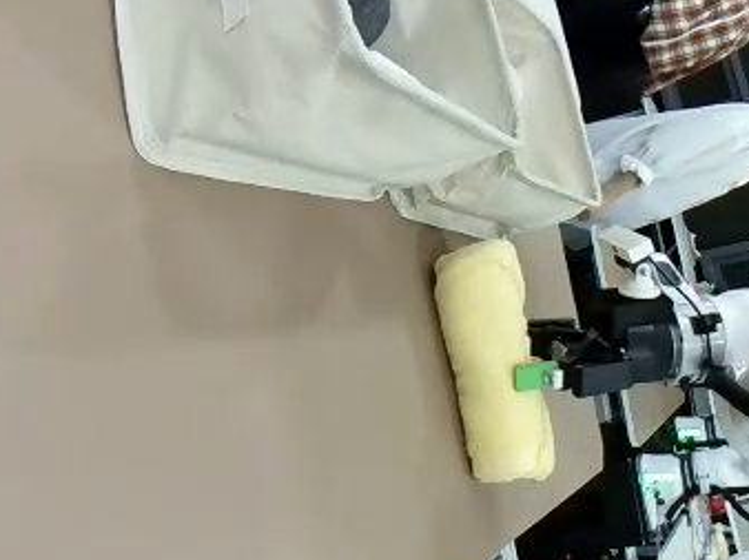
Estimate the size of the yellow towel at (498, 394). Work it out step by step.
Physical size ≈ 20.5 cm
Edge pixels: (471, 247), (515, 479)
Size in pixels = √((515 - 471)² + (479 - 247)²) = 236 px
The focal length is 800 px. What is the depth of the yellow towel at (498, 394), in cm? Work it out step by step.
Depth = focal length · physical size / size in pixels = 800 · 20.5 / 236 = 69.5 cm
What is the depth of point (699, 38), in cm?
253.1
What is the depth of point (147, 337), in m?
0.382
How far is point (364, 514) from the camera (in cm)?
54.1
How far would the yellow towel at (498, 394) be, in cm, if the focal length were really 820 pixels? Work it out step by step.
Depth = focal length · physical size / size in pixels = 820 · 20.5 / 236 = 71.2 cm
